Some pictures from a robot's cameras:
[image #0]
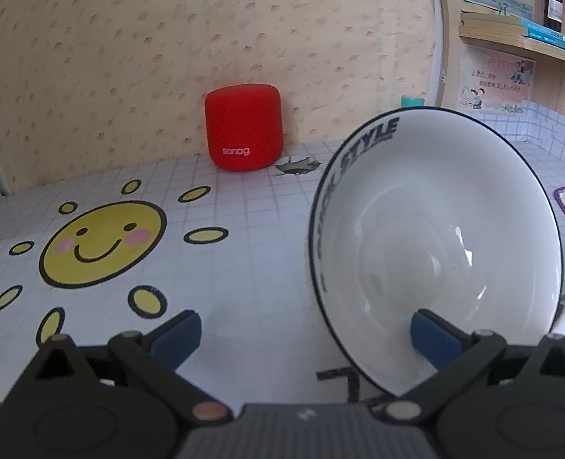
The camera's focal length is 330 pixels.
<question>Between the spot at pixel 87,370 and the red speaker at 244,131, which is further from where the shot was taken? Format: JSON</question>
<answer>{"value": "red speaker at 244,131"}</answer>
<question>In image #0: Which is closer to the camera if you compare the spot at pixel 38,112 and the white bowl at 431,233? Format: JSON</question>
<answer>{"value": "white bowl at 431,233"}</answer>
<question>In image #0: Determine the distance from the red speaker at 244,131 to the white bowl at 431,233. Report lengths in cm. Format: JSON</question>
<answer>{"value_cm": 20.5}</answer>
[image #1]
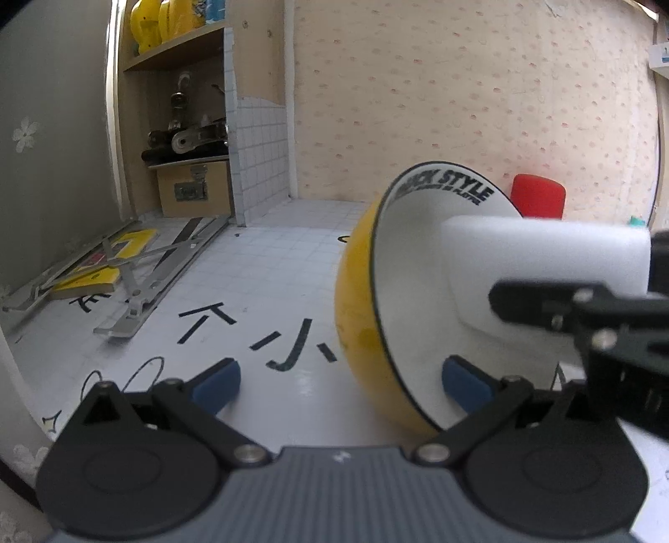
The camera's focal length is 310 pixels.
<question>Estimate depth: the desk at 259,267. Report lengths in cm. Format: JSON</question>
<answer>{"value_cm": 26.3}</answer>
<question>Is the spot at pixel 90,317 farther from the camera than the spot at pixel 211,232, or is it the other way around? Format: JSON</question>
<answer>{"value": "spot at pixel 211,232"}</answer>
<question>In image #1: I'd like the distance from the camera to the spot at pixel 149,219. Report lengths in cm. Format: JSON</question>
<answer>{"value_cm": 41.0}</answer>
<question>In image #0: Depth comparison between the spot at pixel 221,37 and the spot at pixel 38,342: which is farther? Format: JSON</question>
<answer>{"value": "spot at pixel 221,37"}</answer>
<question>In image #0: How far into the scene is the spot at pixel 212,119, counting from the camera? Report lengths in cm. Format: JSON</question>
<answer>{"value_cm": 29.3}</answer>
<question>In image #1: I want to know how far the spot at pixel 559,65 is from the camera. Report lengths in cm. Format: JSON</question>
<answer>{"value_cm": 25.0}</answer>
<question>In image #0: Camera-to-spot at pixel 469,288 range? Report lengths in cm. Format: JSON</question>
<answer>{"value_cm": 13.5}</answer>
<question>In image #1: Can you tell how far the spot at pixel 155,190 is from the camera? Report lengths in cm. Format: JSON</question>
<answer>{"value_cm": 41.5}</answer>
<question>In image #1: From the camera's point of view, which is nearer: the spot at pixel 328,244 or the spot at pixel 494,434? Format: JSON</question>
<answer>{"value": "spot at pixel 494,434"}</answer>
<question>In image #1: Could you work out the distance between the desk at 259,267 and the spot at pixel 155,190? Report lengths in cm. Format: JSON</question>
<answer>{"value_cm": 30.6}</answer>
